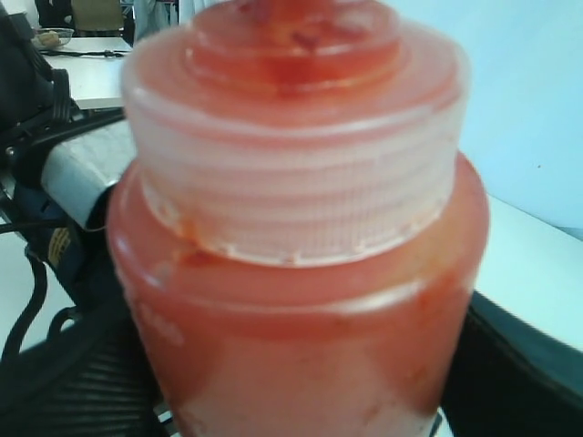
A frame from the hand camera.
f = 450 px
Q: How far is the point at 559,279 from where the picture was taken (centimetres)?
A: I'd say 45.9 cm.
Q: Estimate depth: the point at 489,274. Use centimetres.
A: Looks like 46.4 cm.
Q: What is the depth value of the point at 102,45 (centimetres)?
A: Roughly 171.9 cm.
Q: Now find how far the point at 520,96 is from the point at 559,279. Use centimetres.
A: It comes to 22.4 cm.
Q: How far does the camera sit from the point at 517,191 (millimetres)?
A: Somewhere near 584 mm.
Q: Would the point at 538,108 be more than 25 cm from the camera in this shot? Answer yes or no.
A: yes
